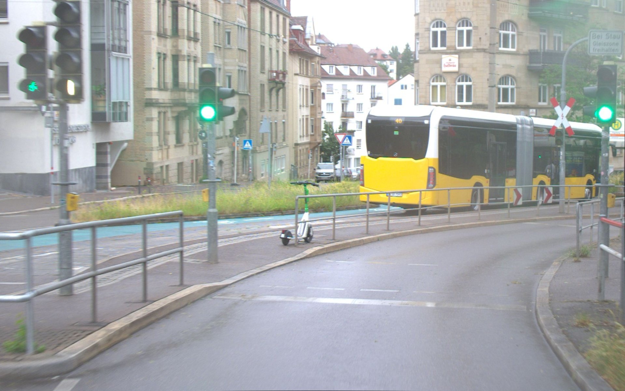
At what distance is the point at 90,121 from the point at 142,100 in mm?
8254

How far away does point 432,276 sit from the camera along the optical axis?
52.9ft

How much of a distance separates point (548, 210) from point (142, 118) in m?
31.1

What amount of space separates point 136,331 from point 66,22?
4135 centimetres

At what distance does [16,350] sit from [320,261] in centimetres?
1073

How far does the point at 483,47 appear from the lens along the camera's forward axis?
220ft

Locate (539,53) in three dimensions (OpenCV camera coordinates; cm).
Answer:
(1450, -870, 7074)

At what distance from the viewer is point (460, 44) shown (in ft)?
222

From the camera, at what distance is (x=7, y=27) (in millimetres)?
47992

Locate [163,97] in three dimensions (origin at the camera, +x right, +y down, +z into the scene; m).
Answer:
(-8.46, -5.35, 64.24)

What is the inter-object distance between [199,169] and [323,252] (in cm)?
5328

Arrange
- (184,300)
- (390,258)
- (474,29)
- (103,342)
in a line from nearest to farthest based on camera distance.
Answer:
(103,342), (184,300), (390,258), (474,29)

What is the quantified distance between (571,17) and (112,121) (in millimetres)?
34388

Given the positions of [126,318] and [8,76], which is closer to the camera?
[126,318]

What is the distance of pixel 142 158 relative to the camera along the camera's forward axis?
2543 inches

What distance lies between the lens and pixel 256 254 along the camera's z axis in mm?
18395

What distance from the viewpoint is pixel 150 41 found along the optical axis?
6409cm

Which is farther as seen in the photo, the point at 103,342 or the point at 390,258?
the point at 390,258

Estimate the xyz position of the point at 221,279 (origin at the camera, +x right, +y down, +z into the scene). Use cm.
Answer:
(-118, 116, 1475)

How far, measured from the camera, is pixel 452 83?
68098 millimetres

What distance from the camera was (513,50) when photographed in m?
68.7

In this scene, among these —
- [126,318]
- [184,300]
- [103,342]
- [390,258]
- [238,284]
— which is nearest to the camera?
[103,342]

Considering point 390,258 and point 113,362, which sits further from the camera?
point 390,258
